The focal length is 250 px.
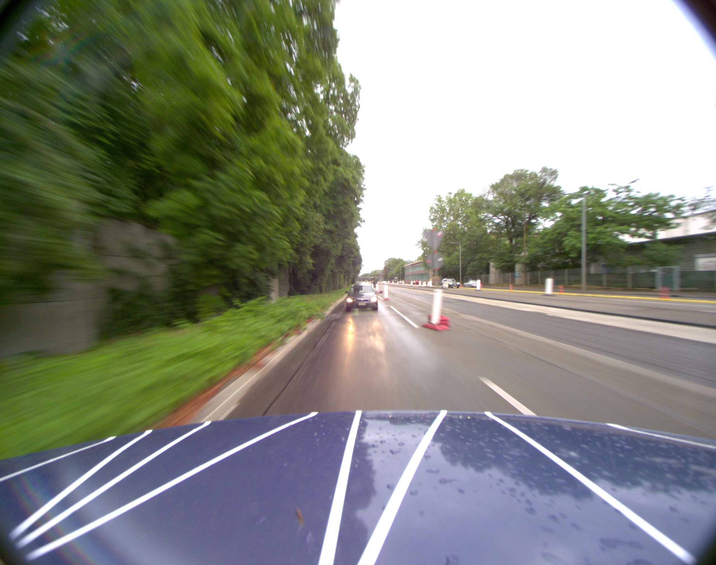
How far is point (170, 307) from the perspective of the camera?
33.2ft

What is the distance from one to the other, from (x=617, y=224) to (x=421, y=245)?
49.7 metres

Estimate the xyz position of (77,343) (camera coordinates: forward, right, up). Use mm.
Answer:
(6695, -7512, -1560)

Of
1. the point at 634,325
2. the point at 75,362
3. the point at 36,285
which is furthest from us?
the point at 634,325

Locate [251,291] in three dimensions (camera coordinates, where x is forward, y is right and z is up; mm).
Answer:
(13309, -5703, -332)

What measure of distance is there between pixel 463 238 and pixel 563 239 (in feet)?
127

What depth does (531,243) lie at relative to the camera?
4210 cm

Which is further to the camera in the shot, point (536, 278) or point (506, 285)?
point (506, 285)

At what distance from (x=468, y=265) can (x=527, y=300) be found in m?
48.4

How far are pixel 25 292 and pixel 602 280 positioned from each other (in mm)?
40789

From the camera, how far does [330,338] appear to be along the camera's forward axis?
7649 millimetres

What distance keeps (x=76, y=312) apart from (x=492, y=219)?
171 feet

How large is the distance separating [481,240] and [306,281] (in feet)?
158

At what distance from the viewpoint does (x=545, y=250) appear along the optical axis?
35022mm

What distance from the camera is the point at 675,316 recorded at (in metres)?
8.74

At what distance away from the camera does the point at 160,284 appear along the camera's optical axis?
10732mm

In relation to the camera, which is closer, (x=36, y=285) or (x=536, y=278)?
(x=36, y=285)

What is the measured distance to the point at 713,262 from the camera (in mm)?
19448

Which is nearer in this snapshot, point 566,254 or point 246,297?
point 246,297

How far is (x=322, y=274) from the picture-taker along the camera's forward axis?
2738 cm

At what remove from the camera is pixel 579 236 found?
28.5m

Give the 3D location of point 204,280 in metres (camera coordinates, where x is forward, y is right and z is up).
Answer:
(9.15, -5.63, 0.16)

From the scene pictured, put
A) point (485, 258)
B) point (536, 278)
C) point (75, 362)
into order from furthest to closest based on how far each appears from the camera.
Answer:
point (485, 258) → point (536, 278) → point (75, 362)
